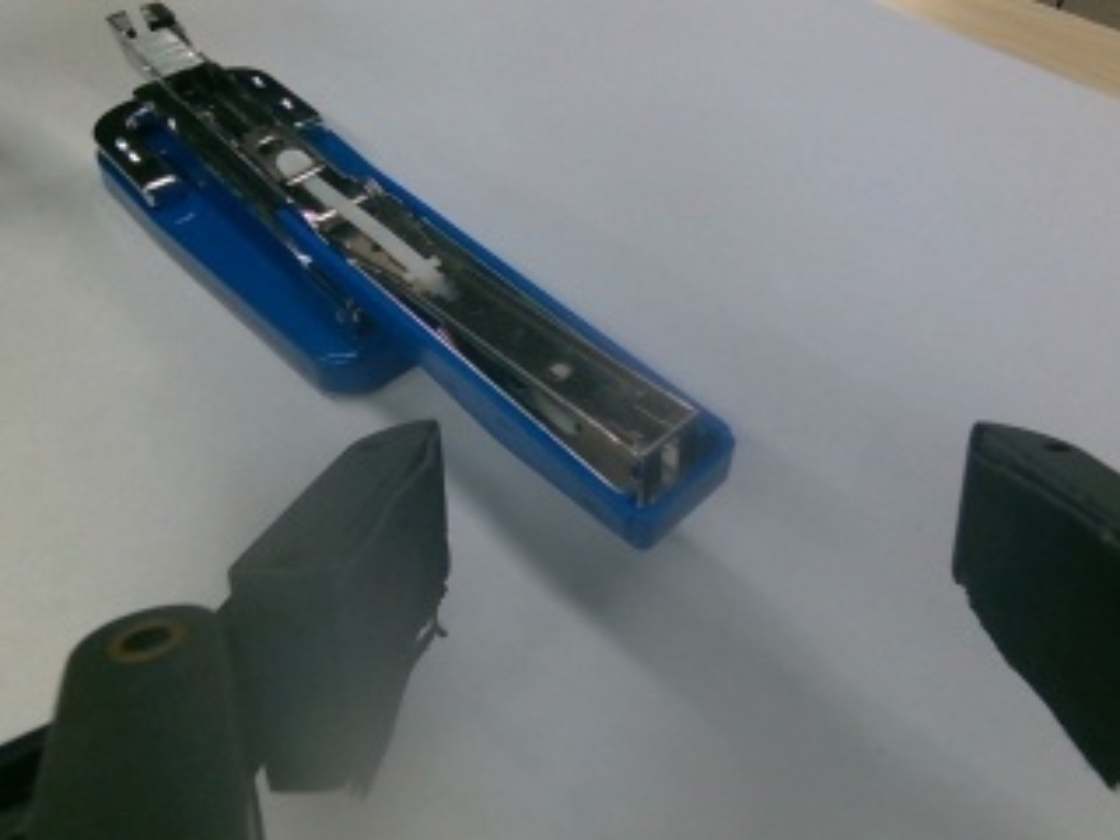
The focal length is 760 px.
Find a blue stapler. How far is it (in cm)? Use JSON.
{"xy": [372, 292], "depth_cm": 15.3}
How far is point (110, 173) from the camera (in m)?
0.212
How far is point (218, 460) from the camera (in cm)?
16.4
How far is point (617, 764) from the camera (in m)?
0.128
